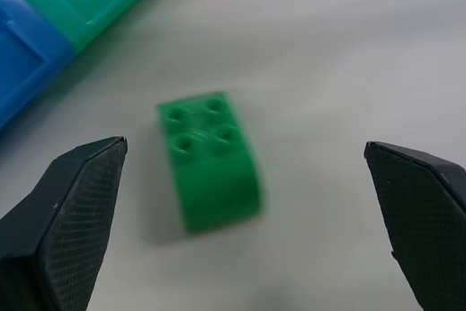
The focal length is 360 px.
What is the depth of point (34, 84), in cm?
15.7
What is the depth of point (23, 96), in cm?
15.3
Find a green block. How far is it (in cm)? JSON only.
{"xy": [213, 164], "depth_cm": 13.2}
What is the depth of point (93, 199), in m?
0.075
